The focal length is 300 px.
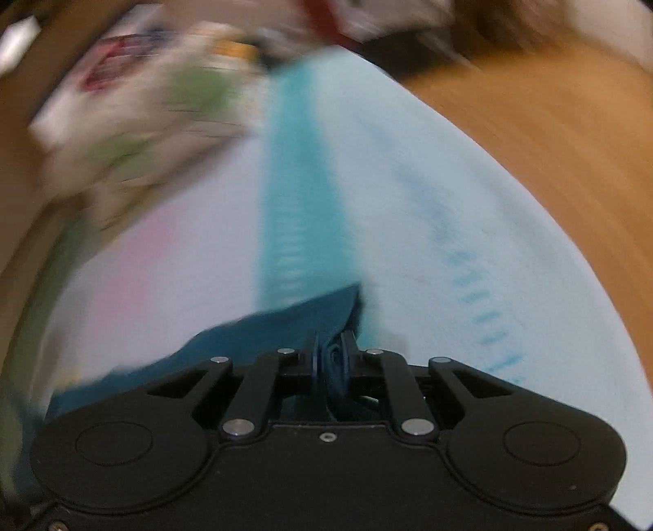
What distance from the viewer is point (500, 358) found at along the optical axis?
0.532 ft

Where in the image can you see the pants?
(261,331)

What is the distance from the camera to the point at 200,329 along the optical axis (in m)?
0.273

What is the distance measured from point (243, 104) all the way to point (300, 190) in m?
0.343

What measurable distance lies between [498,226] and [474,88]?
3.697 ft

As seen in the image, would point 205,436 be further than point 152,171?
No

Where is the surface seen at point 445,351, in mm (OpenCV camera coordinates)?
(71, 46, 179)

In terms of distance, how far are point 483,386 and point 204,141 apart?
2.070 ft

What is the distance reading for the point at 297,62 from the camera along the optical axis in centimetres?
77.8

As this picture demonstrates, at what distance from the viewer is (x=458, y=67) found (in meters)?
1.120

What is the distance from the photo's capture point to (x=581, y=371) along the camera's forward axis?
0.133 m

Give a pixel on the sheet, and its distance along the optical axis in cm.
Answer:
(428, 245), 23.1 cm

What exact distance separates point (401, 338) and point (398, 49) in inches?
54.41

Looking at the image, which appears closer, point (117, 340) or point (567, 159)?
point (117, 340)

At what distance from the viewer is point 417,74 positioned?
1.155m

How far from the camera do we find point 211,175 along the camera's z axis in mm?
517

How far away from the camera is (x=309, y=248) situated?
0.280 m

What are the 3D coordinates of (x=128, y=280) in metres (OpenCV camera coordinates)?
(-0.328, 0.004, 0.416)

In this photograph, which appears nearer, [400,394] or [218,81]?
[400,394]
